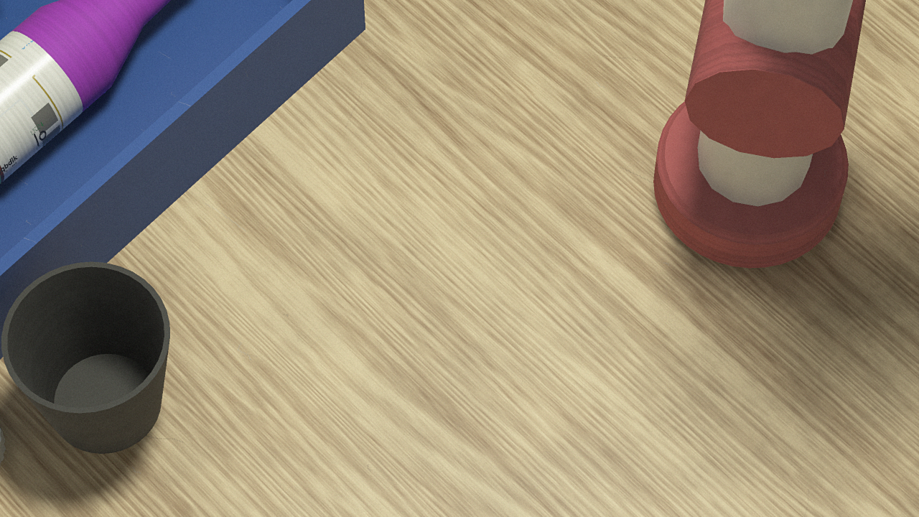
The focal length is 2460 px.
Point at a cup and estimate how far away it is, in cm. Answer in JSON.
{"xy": [90, 353], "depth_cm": 133.5}
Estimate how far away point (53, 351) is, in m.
1.313
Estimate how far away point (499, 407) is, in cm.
132.8
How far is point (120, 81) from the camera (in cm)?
142.1
